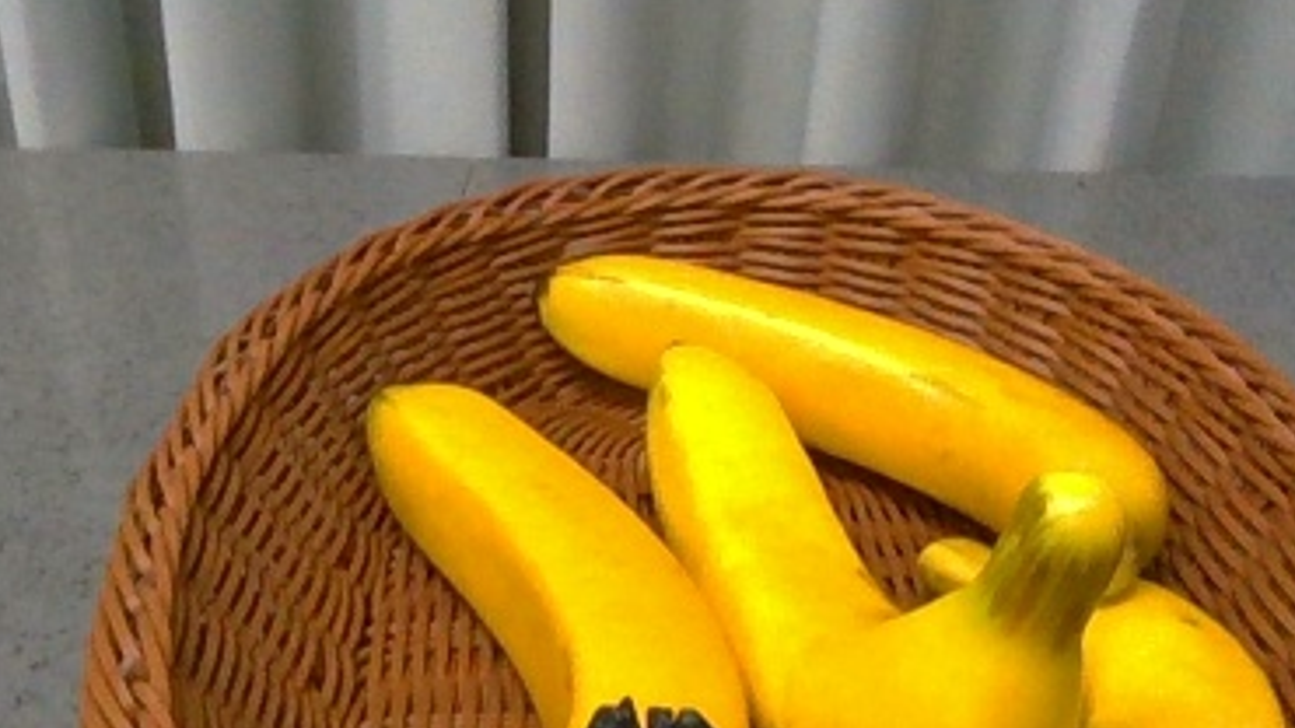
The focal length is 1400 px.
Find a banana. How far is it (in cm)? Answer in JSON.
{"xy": [883, 393], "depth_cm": 36.2}
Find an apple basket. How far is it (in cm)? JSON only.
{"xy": [309, 726], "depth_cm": 28.9}
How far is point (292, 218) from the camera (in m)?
0.571
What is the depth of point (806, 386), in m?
0.374
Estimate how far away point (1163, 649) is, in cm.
27.3
